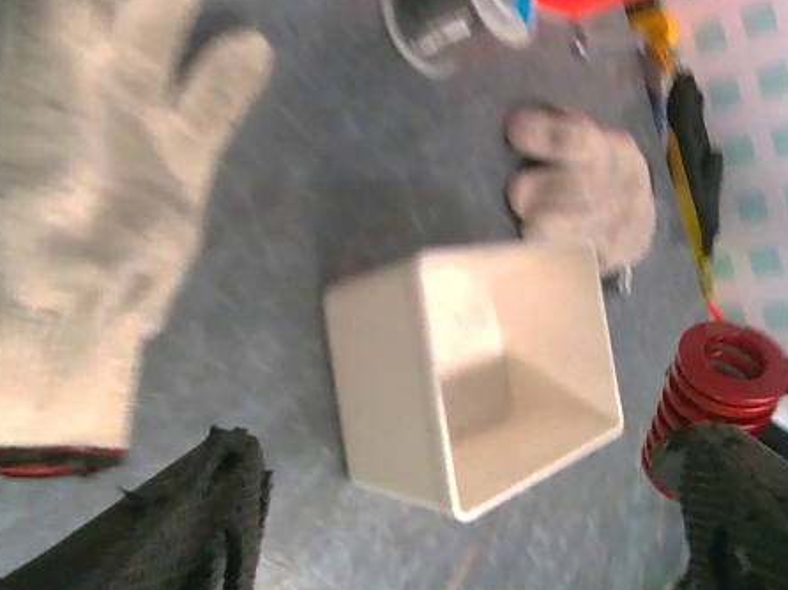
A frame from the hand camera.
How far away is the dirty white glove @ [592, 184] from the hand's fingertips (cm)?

41.2 cm

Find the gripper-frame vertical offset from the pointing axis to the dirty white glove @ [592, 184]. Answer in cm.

down 9.2 cm

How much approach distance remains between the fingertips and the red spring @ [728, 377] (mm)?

88 mm

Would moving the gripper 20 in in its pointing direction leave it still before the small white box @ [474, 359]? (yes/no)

no

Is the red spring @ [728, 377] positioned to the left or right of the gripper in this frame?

right

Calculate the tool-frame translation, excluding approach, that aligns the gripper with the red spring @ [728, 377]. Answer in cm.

right 6.0 cm, then down 3.9 cm

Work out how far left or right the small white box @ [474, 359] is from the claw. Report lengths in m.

left 0.019 m

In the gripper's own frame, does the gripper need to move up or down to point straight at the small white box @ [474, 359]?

down

